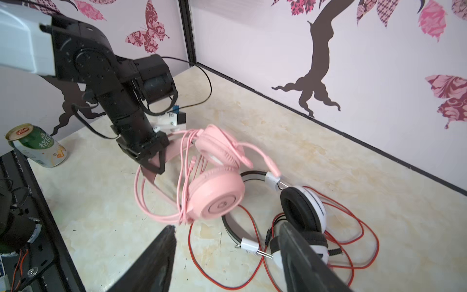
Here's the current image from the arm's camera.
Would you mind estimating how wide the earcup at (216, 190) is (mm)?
93 millimeters

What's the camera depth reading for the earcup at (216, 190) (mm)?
254 millimeters

